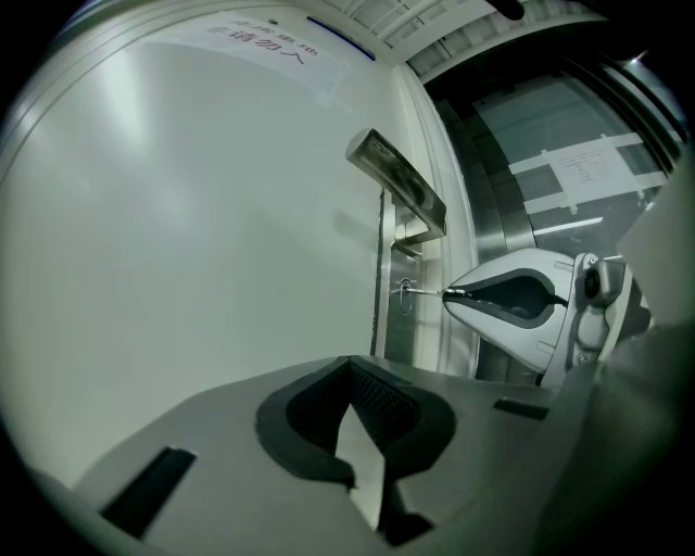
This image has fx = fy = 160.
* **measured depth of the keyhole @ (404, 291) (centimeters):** 17.1
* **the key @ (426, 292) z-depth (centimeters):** 19.6
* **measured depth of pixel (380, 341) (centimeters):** 15.0
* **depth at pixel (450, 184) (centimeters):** 25.5
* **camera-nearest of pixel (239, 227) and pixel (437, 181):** pixel (239, 227)
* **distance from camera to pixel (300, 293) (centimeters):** 11.8
